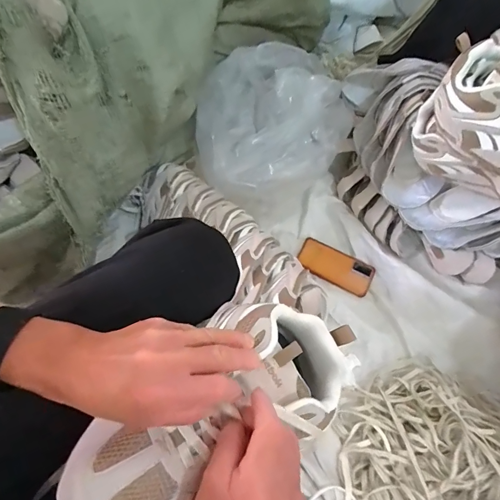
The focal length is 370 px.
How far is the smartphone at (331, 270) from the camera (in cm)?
80.9
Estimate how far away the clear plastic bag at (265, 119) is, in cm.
76.3
